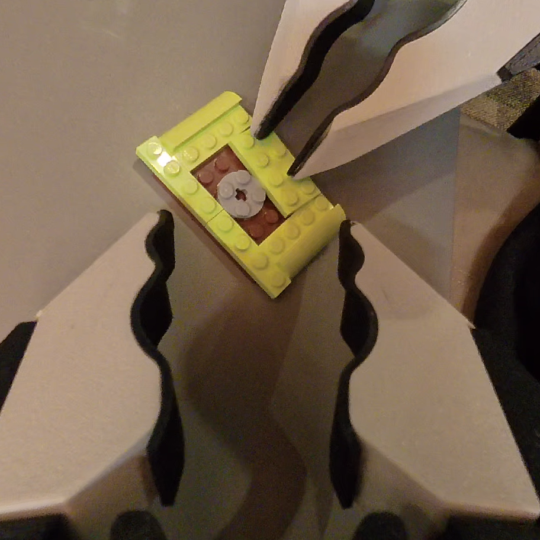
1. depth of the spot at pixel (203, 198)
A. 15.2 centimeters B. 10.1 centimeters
A
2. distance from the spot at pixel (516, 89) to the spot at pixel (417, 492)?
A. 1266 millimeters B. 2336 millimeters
A
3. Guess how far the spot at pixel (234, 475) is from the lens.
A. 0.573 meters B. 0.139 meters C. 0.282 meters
B
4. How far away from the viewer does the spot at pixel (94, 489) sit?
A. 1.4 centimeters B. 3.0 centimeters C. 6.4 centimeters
C
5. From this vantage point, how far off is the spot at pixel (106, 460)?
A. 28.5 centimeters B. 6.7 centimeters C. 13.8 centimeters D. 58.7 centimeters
B
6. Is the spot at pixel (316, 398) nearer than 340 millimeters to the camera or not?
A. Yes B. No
A
